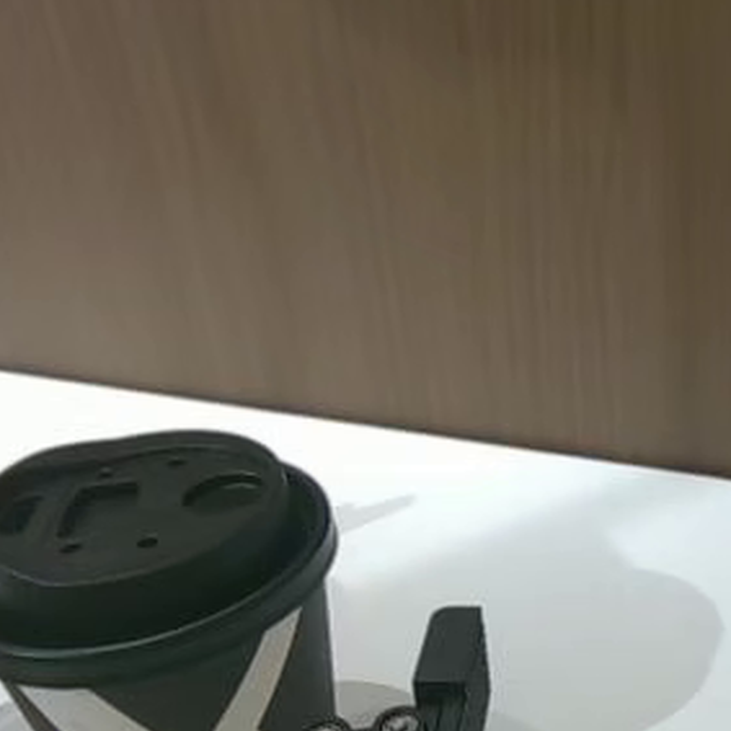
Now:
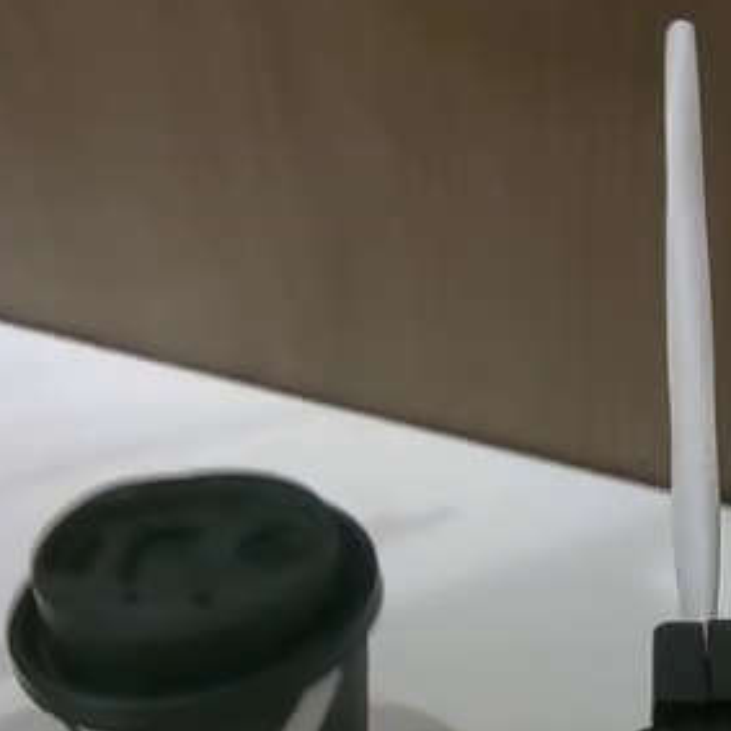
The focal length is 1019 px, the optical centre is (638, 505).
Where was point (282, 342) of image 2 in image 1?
[226, 351]
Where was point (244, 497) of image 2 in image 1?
[186, 452]
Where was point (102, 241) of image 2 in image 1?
[34, 265]
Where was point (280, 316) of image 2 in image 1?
[221, 324]
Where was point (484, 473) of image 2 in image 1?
[439, 462]
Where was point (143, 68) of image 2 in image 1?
[65, 81]
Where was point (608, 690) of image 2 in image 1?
[579, 651]
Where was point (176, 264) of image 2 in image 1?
[113, 281]
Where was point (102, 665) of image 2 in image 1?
[45, 618]
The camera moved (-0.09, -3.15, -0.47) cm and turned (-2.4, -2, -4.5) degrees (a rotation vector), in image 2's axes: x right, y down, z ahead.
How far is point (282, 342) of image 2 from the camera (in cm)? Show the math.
In image 1: (226, 351)
Lens distortion: small
With the camera's turn undone = (226, 351) rotated by (2.4, 2, 4.5) degrees = (279, 279)
Shift in y = 279 - 342 = -63 px
Pixels from centre = 279 - 505 = -226 px
Depth = (focal length * move down - pixels from centre * move ahead) / shift = (1019 * (-3.15) - (-226) * (-0.47)) / (-63) = (-3209.85 - 106.22) / (-63) = -3316.07 / (-63) = 52.6 cm
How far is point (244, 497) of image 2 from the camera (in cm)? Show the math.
In image 1: (186, 452)
Lens distortion: small
With the camera's turn undone = (186, 452) rotated by (2.4, 2, 4.5) degrees = (233, 377)
Shift in y = 377 - 497 = -120 px
Pixels from centre = 377 - 505 = -128 px
Depth = (focal length * move down - pixels from centre * move ahead) / shift = (1019 * (-3.15) - (-128) * (-0.47)) / (-120) = (-3209.85 - 60.16) / (-120) = -3270.01 / (-120) = 27.3 cm
